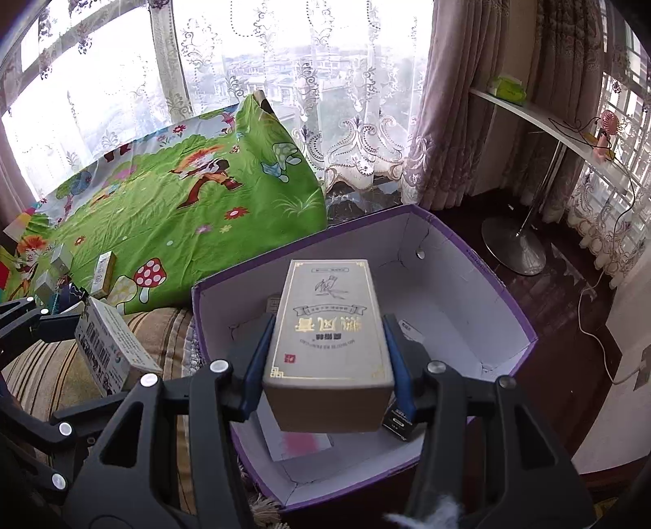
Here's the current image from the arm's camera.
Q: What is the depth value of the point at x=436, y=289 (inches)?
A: Approx. 13.4 inches
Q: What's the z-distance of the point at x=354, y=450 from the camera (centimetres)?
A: Approx. 20.8 centimetres
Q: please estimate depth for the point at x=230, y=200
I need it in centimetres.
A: Approx. 36.0 centimetres
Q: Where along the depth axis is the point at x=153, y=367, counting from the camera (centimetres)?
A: Approx. 13.8 centimetres
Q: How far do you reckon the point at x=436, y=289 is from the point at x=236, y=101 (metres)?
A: Approx. 0.751 metres
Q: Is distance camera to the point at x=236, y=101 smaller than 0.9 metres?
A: Yes
